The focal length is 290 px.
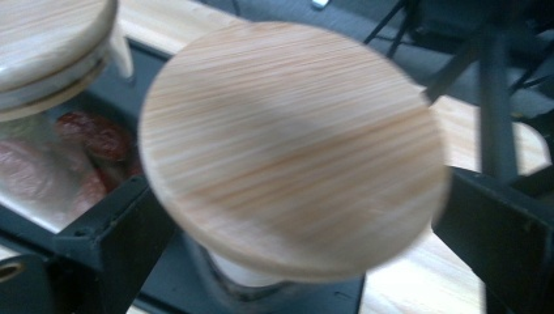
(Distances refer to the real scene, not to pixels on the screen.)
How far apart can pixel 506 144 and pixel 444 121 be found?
0.717ft

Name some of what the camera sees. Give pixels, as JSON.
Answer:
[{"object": "wood-lidded jar", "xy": [294, 151]}]

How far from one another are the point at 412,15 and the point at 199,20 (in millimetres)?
860

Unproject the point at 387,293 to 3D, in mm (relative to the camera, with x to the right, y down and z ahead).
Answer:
(92, 113, 235)

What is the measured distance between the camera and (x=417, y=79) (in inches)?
64.59

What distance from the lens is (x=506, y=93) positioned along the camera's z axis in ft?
0.587

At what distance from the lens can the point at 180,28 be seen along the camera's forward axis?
15.70 inches

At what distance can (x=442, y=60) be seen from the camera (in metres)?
1.751

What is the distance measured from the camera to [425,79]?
5.413 feet

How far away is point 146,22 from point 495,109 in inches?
16.31

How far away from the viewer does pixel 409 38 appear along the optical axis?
1047 mm

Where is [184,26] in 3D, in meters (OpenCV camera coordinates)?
(-0.130, -0.185, 0.401)

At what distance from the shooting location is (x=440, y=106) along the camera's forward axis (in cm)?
37.3

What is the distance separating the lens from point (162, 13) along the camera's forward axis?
0.408m
